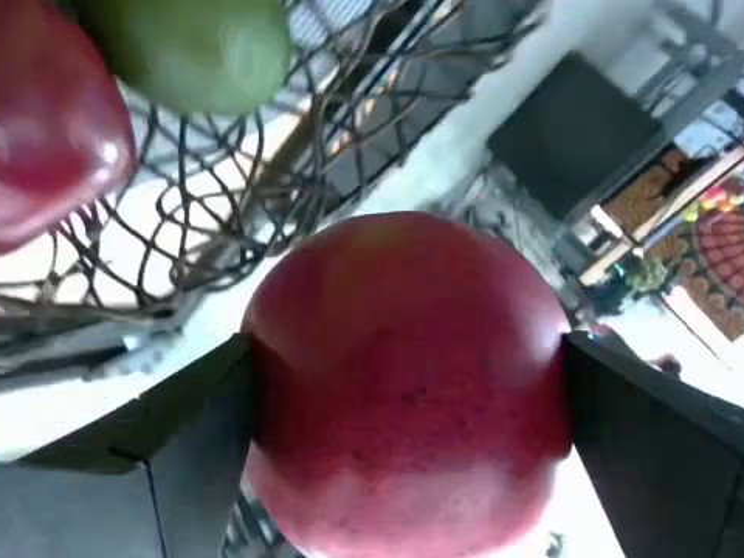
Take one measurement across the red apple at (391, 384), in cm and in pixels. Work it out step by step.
True size ≈ 5.7 cm
Endpoints: (261, 384), (563, 384)
Size in pixels = 563 − 261 = 302 px
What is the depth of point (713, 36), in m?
2.320
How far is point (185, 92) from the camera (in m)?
0.186
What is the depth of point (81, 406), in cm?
44.2
